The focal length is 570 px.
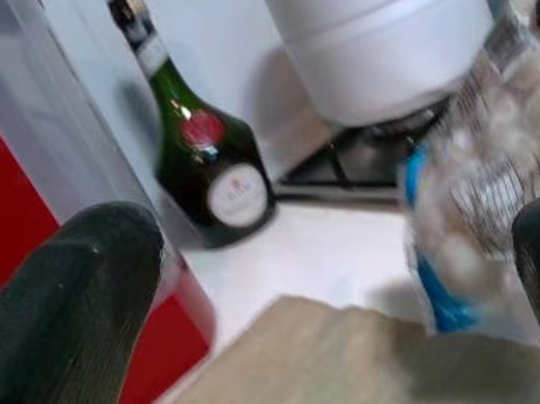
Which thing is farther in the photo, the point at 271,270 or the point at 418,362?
the point at 271,270

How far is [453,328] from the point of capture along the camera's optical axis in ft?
0.689

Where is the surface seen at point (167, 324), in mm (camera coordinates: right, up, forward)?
(-64, -78, 366)

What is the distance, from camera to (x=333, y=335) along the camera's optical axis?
33.4 centimetres

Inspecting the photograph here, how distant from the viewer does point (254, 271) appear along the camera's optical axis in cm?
46.7

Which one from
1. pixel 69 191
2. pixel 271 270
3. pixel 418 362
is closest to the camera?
pixel 418 362

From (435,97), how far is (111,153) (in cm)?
27.0

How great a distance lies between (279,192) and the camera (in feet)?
1.882

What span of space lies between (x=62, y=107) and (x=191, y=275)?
14.8cm

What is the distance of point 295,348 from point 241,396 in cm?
4.1

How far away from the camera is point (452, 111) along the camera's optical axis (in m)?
0.217

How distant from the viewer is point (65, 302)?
0.068 m

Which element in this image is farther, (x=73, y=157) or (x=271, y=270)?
(x=271, y=270)

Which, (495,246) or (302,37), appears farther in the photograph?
(302,37)

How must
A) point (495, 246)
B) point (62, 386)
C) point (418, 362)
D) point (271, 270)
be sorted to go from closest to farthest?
point (62, 386)
point (495, 246)
point (418, 362)
point (271, 270)

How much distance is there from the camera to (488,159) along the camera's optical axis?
0.190 meters

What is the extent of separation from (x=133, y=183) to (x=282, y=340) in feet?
0.485

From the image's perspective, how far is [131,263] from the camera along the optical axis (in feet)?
0.284

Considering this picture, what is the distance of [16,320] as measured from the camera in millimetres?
64

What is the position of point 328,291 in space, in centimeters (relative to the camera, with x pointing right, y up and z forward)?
(4.0, -6.0, 38.7)

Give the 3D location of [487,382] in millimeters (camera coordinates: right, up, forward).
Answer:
(95, -79, 247)

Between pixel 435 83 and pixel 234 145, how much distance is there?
182 mm

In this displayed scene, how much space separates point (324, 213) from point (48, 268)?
43.8cm
